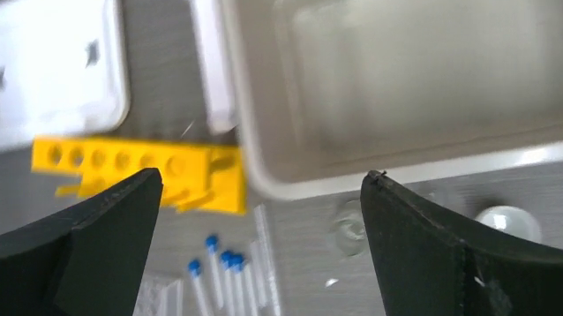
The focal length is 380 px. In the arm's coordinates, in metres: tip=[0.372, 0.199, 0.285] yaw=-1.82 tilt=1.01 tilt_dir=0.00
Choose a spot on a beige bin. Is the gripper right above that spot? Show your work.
Beige bin: at (434, 33)
Spot straight below the gripper: (326, 171)
Offset right in the picture ~ 0.084 m
Offset up in the picture ~ 0.134 m
Picture right, in the arm's axes = (cos(yaw), sin(yaw)) = (cos(-1.82), sin(-1.82)) = (-0.247, -0.969)
Picture up, in the arm's axes = (-sin(yaw), cos(yaw)) = (0.969, -0.247)
Move = offset right * picture right + offset up * picture up = 0.084 * (-0.247, -0.969) + 0.134 * (0.969, -0.247) = (0.109, -0.114) m
Goal = tip + move = (0.372, 0.199) + (0.109, -0.114) = (0.481, 0.085) m
Distance to move = sqrt(0.109**2 + (-0.114)**2) = 0.158 m
Lined up (within 0.02 m)? 0.158 >= 0.02, so no
